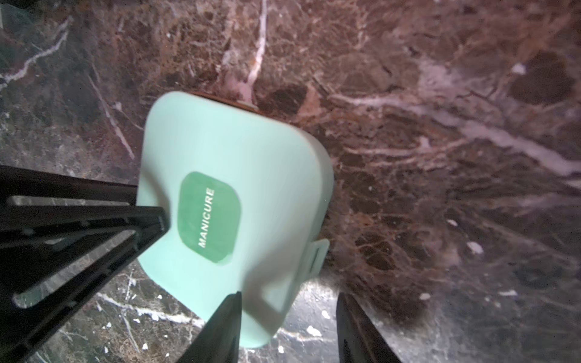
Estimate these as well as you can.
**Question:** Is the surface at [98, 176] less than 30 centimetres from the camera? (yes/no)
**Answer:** Yes.

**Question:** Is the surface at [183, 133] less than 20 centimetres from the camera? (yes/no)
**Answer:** Yes.

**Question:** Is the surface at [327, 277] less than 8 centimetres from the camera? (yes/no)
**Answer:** No.

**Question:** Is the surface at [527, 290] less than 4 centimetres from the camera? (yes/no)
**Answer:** No.

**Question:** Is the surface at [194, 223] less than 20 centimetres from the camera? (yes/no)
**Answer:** Yes.

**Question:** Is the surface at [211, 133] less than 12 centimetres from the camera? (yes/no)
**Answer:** Yes.

